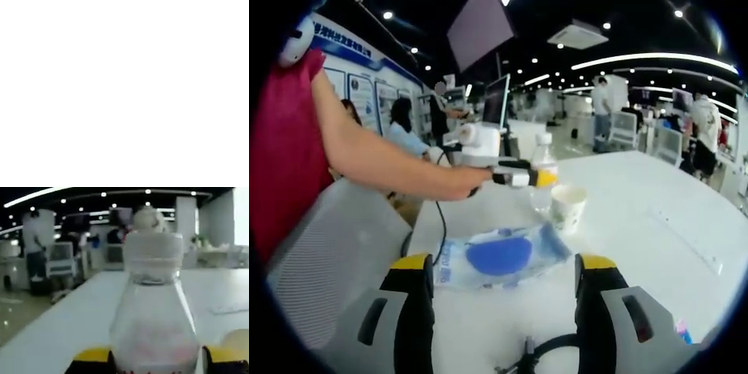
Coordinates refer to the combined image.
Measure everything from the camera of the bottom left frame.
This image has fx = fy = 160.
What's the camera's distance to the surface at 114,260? 2.51 m
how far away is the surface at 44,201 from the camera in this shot 4.74 m
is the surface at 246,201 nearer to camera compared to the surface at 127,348 no
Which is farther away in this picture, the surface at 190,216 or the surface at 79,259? the surface at 190,216
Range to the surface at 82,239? 3.30 m
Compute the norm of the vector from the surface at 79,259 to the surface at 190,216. 3.98 m
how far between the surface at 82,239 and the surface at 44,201 3.06 m
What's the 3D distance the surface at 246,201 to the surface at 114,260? 3.52 m
